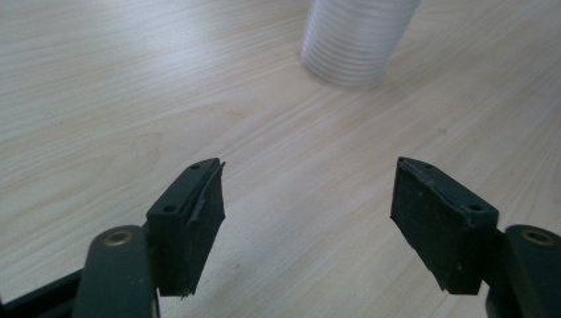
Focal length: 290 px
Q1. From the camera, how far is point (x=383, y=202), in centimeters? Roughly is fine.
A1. Somewhere near 17 centimeters.

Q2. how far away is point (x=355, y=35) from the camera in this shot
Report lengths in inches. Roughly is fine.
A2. The camera is 7 inches from point (x=355, y=35).

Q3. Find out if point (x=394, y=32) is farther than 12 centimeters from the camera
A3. Yep.

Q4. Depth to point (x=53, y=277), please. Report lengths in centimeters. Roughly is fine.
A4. Estimated at 13 centimeters.

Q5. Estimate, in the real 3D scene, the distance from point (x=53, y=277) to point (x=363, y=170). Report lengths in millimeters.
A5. It comes to 170 millimeters.

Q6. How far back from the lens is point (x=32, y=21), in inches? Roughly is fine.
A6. Somewhere near 9 inches.

